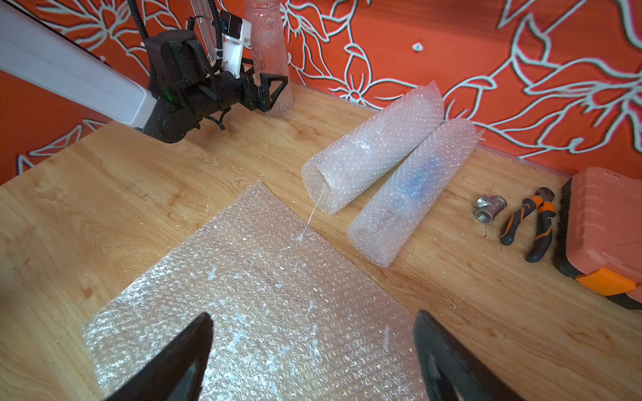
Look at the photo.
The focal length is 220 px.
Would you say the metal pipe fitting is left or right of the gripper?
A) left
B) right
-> B)
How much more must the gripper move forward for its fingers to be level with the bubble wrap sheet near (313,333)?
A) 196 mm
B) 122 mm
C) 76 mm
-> B)
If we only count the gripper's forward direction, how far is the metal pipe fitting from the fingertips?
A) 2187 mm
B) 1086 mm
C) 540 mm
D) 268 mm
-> D)
